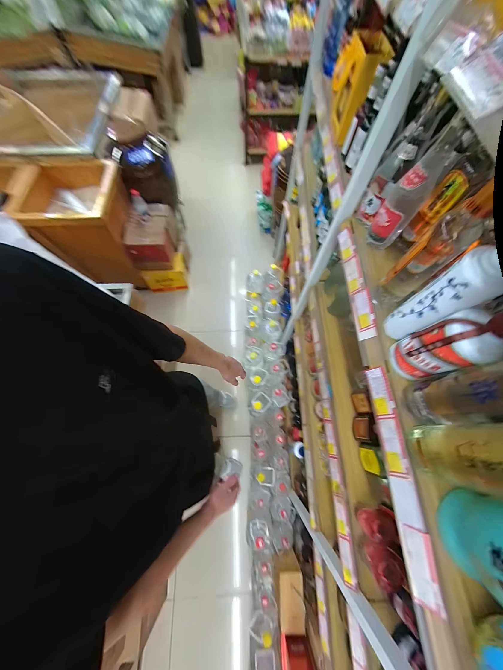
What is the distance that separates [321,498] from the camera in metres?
0.807

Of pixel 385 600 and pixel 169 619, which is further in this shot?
pixel 169 619

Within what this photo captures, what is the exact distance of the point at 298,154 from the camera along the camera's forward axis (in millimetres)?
1390

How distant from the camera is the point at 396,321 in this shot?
41.2cm

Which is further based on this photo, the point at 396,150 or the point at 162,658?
the point at 162,658

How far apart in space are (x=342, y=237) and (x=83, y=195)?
1.665 metres

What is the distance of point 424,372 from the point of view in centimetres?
36.0

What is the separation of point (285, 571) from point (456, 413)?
4.130 ft

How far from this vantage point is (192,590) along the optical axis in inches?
63.88

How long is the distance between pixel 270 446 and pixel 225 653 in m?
1.316

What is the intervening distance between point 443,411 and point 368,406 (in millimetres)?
297

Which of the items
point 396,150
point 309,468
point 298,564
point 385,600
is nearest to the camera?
point 396,150

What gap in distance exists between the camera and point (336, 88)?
0.693m

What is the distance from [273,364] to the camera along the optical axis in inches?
55.45

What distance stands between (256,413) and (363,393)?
88.0 centimetres

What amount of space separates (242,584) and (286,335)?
1.889 metres

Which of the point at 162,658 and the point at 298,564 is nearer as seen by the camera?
the point at 298,564

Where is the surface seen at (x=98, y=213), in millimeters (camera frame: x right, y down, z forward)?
(-822, -653, 1155)

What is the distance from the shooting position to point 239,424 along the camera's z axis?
1504mm

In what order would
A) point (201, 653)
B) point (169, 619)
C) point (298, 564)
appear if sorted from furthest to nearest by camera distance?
point (169, 619) > point (201, 653) > point (298, 564)

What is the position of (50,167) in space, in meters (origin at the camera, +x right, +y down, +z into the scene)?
(-1.244, -1.040, 1.332)

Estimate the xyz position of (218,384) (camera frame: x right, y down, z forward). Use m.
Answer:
(-0.245, 0.367, 1.592)

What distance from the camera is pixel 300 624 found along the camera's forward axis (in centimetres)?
91.2
